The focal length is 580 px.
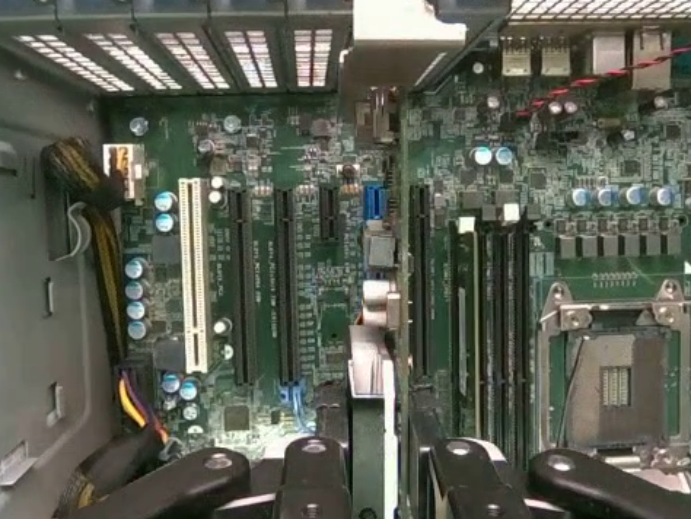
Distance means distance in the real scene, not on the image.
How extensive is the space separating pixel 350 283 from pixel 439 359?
56 mm

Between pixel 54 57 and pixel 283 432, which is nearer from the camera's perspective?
pixel 54 57

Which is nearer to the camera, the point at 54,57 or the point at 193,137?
the point at 54,57

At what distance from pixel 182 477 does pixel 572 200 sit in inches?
8.77

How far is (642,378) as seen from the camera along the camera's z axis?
0.919 ft

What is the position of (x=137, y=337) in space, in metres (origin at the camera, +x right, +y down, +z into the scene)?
(-0.093, 0.035, 0.257)

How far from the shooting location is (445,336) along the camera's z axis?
0.273 meters

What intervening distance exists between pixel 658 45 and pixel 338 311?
18.0 cm

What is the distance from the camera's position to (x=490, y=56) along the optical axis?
254 millimetres

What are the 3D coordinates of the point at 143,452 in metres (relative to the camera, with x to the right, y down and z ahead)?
(-0.075, 0.072, 0.216)

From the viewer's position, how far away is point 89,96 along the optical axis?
0.793 ft

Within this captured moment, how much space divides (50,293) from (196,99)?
106mm

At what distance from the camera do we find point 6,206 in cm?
17.7

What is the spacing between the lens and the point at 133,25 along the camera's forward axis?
0.517ft

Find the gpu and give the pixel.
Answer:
(371, 365)

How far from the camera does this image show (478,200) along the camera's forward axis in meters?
0.264

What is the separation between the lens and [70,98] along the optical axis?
223 mm
